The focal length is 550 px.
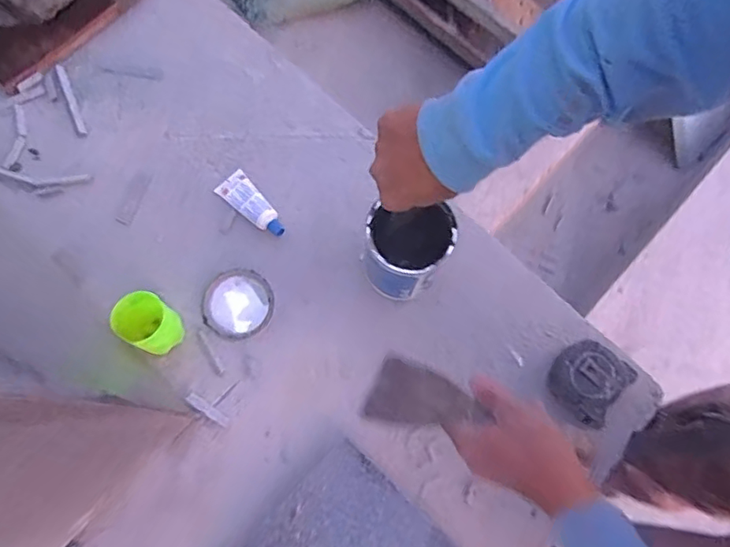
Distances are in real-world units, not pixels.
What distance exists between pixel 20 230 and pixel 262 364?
363 millimetres

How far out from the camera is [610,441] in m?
0.673

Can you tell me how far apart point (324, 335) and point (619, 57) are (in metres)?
0.470

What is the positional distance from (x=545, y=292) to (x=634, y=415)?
0.182 metres

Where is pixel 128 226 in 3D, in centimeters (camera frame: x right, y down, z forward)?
(-31.3, -6.2, 73.4)

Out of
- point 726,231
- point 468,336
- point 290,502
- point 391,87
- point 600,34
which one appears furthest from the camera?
point 391,87

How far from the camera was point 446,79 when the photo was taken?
1750mm

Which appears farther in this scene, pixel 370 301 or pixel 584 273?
pixel 584 273

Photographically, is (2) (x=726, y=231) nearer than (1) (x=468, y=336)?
No

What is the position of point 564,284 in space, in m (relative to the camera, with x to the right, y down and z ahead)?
(0.563, 0.030, 1.568)

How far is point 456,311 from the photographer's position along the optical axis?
2.307ft

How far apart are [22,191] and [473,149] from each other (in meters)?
0.634

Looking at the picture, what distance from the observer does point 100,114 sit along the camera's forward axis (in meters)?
0.781

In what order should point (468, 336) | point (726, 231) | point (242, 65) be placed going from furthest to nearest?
point (726, 231) > point (242, 65) > point (468, 336)

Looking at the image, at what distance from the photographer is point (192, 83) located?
2.635 feet

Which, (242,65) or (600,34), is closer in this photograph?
(600,34)

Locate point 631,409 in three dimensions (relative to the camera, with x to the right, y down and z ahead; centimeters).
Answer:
(32.6, 16.7, 68.0)

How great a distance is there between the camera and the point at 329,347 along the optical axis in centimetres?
69.2

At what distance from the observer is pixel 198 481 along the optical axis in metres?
0.627

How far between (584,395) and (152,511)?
1.664 ft

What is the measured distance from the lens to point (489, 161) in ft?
1.313

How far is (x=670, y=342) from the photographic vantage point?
129.2 centimetres

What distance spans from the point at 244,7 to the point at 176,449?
59.56 inches
